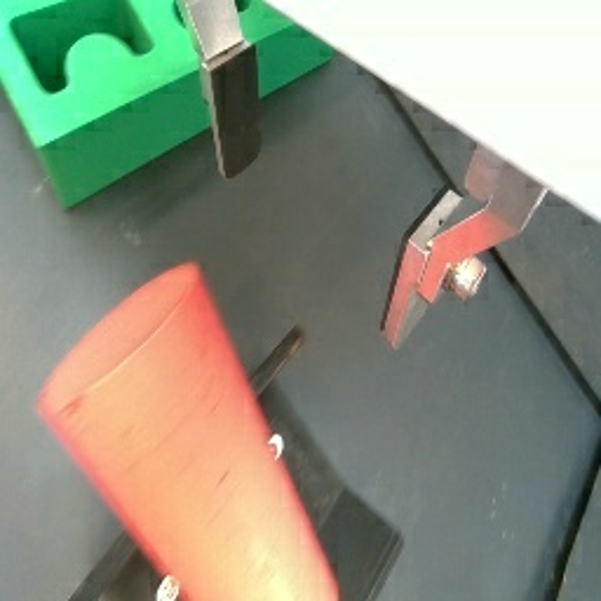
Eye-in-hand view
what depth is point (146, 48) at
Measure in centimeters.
Roughly 21.6 cm from the viewpoint.
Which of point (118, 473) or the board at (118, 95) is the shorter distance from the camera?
point (118, 473)
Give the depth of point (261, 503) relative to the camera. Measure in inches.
5.3 in.
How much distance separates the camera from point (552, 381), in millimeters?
307 mm.
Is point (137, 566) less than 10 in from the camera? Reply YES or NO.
YES
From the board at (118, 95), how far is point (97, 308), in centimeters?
9.0 cm or so.
